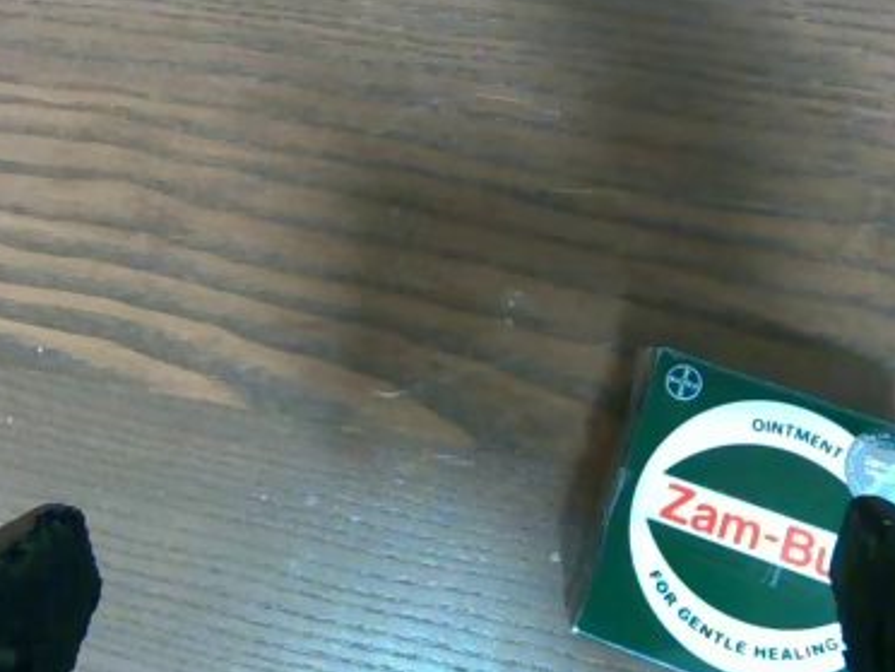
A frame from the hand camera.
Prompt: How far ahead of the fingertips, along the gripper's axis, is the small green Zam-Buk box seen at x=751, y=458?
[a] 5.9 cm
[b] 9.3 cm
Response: [a]

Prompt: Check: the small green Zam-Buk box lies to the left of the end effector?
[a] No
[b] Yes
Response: [a]

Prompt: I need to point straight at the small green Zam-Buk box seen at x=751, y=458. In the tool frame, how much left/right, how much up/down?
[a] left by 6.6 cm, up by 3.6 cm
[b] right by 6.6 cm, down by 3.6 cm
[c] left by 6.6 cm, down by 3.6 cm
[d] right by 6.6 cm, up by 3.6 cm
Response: [b]

